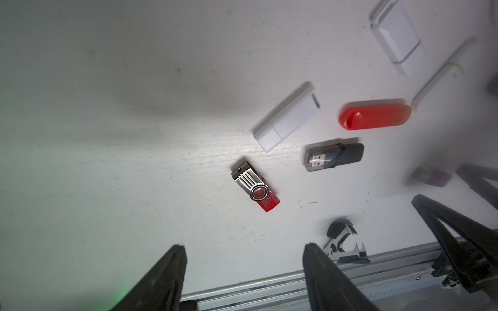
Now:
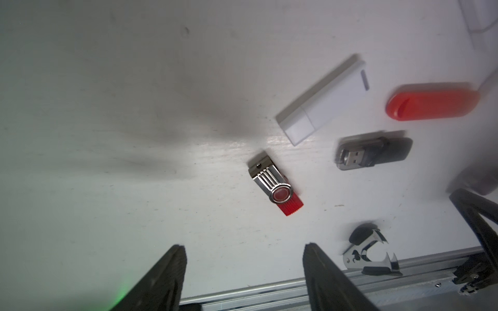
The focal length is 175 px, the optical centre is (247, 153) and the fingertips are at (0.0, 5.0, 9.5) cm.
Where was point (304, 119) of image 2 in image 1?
[272, 131]
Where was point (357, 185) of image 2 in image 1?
[325, 183]
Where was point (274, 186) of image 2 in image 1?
[252, 186]
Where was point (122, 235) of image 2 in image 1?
[125, 234]
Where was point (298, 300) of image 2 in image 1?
[288, 296]
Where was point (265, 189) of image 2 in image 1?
[245, 189]
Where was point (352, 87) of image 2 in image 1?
[306, 106]
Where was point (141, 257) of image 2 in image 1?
[142, 254]
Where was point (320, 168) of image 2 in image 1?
[291, 170]
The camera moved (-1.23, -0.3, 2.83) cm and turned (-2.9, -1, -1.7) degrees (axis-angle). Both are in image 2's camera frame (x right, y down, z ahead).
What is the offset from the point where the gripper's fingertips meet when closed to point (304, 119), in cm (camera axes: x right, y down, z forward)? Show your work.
Same point in image 1: (272, 131)
Lens distortion: small
Without the rotation = (272, 131) rotated by (2.9, 1, 1.7) degrees = (276, 123)
Parallax in x = 276 - 304 = -28 px
Pixels from centre = 276 - 247 = 29 px
Depth = (focal length * move right - pixels from centre * move ahead) / parallax = (175 * (-1.23) - 29 * 2.83) / (-28) = (-215.25 - 82.07) / (-28) = -297.32 / (-28) = 10.6 cm
Right of the camera = (x - centre x) * depth / focal length = (304 - 247) * 10.6 / 175 = 3.5 cm
Down from the camera = (y - centre y) * depth / focal length = (119 - 153) * 10.6 / 175 = -2.1 cm
Offset = (right, down, depth) - fingertips = (3.5, -2.1, 10.6) - (0.0, 5.0, 9.5) = (3.5, -7.1, 1.1) cm
Would the fingertips close on that exact spot? no
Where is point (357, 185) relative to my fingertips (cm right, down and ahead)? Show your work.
Same point in image 1: (325, 183)
Lens distortion: small
Without the rotation = (325, 183) rotated by (2.9, 1, 1.7) degrees = (327, 176)
Parallax in x = 327 - 357 = -30 px
Pixels from centre = 327 - 247 = 80 px
Depth = (focal length * move right - pixels from centre * move ahead) / parallax = (175 * (-1.23) - 80 * 2.83) / (-30) = (-215.25 - 226.4) / (-30) = -441.65 / (-30) = 14.7 cm
Right of the camera: about 9.3 cm
Down from the camera: about 2.5 cm
Offset = (right, down, depth) - fingertips = (9.3, 2.5, 14.7) - (0.0, 5.0, 9.5) = (9.3, -2.5, 5.2) cm
Would the fingertips close on that exact spot? no
